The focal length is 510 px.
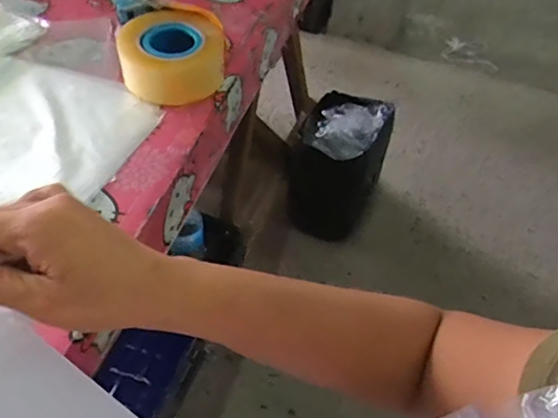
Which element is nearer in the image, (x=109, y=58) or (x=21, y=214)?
(x=21, y=214)

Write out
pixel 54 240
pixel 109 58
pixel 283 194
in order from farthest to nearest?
1. pixel 283 194
2. pixel 109 58
3. pixel 54 240

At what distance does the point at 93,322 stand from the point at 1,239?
0.203 feet

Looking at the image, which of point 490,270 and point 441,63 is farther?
point 441,63

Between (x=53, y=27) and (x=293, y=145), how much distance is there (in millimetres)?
727

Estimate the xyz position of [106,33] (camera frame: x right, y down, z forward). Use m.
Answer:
(-0.232, -0.237, 0.696)

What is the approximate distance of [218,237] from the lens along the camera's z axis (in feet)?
3.841

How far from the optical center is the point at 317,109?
137.2 centimetres

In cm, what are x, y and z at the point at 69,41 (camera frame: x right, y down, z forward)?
(-27.4, -21.9, 67.9)

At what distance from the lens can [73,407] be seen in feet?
1.232

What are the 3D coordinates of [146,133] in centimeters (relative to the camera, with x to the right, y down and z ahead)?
(-15.1, -8.6, 59.0)

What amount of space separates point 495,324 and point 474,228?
129.4 centimetres

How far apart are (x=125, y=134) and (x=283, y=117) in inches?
51.53

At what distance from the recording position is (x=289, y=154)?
1.350 meters

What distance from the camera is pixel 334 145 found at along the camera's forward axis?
1.330m

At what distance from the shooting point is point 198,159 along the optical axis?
60.4cm

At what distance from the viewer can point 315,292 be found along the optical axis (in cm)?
34.4

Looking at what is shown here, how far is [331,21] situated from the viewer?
2.198 m

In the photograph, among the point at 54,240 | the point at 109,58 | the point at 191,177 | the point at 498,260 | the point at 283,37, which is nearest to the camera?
the point at 54,240

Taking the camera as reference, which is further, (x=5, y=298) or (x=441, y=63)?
(x=441, y=63)

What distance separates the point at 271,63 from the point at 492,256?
1.065 metres

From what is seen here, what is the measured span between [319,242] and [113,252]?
1224 mm

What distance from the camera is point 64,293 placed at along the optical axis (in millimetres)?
259
